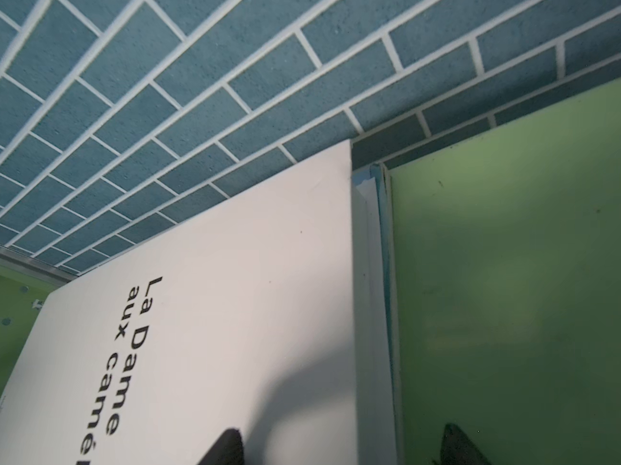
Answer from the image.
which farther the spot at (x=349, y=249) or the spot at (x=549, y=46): the spot at (x=549, y=46)
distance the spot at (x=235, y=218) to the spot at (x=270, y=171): 28.2 cm
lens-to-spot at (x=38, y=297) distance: 32.9 cm
